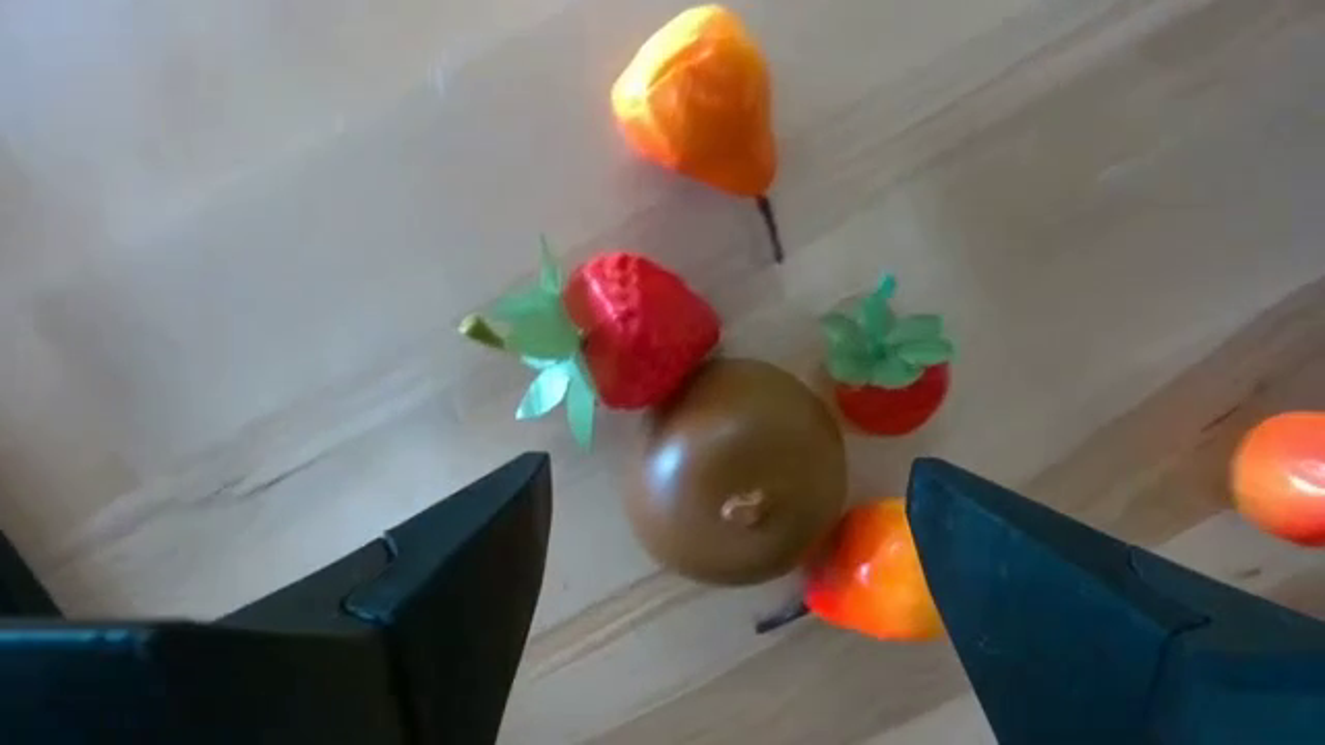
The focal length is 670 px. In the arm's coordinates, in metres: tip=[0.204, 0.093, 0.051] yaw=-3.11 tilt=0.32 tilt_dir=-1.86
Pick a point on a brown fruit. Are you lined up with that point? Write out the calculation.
Brown fruit: at (738, 493)
Going straight down, the gripper lands at: (708, 472)
Error right in the picture ≈ 0.006 m
Error up in the picture ≈ -0.004 m
Picture right, in the arm's axes = (cos(yaw), sin(yaw)) = (cos(-3.11), sin(-3.11)) = (-1.000, -0.032)
Picture up, in the arm's axes = (-sin(yaw), cos(yaw)) = (0.032, -1.000)
Move = error right × picture right + error up × picture up = 0.006 × (-1.000, -0.032) + (-0.004) × (0.032, -1.000) = (-0.006, 0.004) m
Goal = tip + move = (0.204, 0.093) + (-0.006, 0.004) = (0.198, 0.097) m
Length of the move = √((-0.006)² + 0.004²) = 0.007 m
Lined up (within 0.02 m)? 0.007 < 0.02, so yes
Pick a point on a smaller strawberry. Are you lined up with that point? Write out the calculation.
Smaller strawberry: at (891, 352)
Going straight down, the gripper lands at: (708, 472)
Error right in the picture ≈ 0.041 m
Error up in the picture ≈ 0.023 m
Picture right, in the arm's axes = (cos(yaw), sin(yaw)) = (cos(-3.11), sin(-3.11)) = (-1.000, -0.032)
Picture up, in the arm's axes = (-sin(yaw), cos(yaw)) = (0.032, -1.000)
Move = error right × picture right + error up × picture up = 0.041 × (-1.000, -0.032) + 0.023 × (0.032, -1.000) = (-0.040, -0.024) m
Goal = tip + move = (0.204, 0.093) + (-0.040, -0.024) = (0.164, 0.069) m
Length of the move = √((-0.040)² + (-0.024)²) = 0.047 m
Lined up (within 0.02 m)? 0.047 ≥ 0.02, so no
